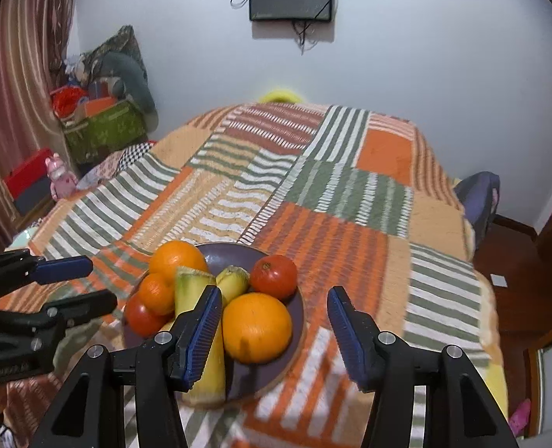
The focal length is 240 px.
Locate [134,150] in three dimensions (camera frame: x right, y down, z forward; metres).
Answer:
(-0.571, -0.306, 0.819)

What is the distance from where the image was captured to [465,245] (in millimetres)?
324

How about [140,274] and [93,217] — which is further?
[93,217]

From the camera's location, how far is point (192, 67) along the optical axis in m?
1.15

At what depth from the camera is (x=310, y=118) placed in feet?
1.76

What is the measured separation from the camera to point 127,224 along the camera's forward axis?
0.35 meters

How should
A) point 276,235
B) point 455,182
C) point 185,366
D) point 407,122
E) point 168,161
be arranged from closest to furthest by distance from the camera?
point 185,366 → point 276,235 → point 168,161 → point 407,122 → point 455,182

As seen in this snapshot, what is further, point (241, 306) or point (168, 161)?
point (168, 161)

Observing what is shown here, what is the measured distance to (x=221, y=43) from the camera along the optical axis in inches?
40.38

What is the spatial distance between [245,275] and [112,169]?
0.94m

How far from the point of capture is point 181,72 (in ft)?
3.86

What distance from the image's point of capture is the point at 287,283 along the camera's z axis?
22.3cm

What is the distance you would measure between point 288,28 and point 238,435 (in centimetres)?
139.9

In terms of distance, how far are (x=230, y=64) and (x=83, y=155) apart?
3.621ft

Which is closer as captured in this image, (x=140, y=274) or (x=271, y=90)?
(x=140, y=274)

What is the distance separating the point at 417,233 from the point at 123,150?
1.09m

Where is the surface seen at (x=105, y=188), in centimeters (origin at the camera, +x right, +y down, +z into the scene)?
(-30.9, -6.9, 35.3)

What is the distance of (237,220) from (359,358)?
28.6 cm

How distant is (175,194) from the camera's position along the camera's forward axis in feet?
1.28

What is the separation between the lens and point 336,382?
0.18 metres

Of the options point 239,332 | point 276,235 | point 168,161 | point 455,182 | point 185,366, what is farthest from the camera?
point 455,182

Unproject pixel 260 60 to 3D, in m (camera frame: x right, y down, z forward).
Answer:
(-0.081, -0.874, 1.065)

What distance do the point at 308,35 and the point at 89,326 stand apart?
1.34 m
